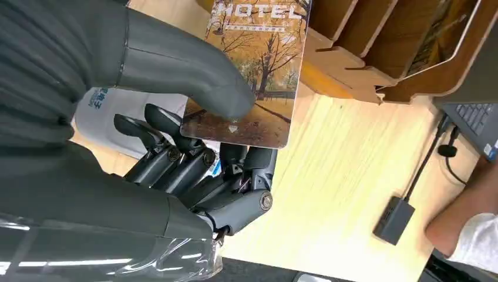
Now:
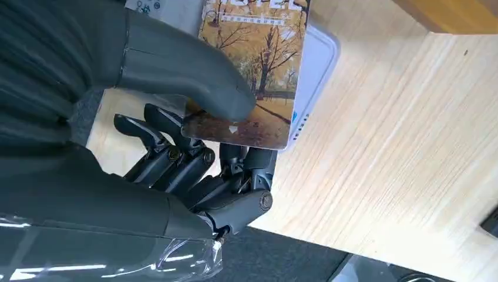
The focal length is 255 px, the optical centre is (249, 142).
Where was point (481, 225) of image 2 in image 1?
[373, 232]
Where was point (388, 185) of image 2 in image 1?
[303, 206]
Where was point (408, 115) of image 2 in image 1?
[310, 151]
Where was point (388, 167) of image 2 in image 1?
[301, 191]
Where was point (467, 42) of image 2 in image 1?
[340, 100]
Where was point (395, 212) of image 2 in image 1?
[311, 228]
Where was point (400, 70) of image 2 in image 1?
[299, 119]
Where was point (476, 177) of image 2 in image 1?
[364, 195]
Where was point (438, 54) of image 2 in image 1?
[324, 108]
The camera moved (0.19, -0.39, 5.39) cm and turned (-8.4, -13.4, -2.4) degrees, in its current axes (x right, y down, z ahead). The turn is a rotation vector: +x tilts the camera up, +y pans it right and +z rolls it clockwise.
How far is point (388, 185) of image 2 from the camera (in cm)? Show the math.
In image 1: (303, 206)
Lens distortion: small
Corrected for the turn = (303, 206) rotated by (8.4, 13.4, 2.4) degrees = (365, 174)
Disparity in x = 365 - 388 = -23 px
Pixels from centre = 365 - 249 = 116 px
Depth = (focal length × move right - pixels from centre × move ahead) / disparity = (255 × 0.19 - 116 × 5.39) / (-23) = (48.45 - 625.24) / (-23) = -576.79 / (-23) = 25.1 cm
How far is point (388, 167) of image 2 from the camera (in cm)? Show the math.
In image 1: (301, 191)
Lens distortion: small
Corrected for the turn = (301, 191) rotated by (8.4, 13.4, 2.4) degrees = (364, 159)
Disparity in x = 364 - 388 = -24 px
Pixels from centre = 364 - 249 = 115 px
Depth = (focal length × move right - pixels from centre × move ahead) / disparity = (255 × 0.19 - 115 × 5.39) / (-24) = (48.45 - 619.85) / (-24) = -571.4 / (-24) = 23.8 cm
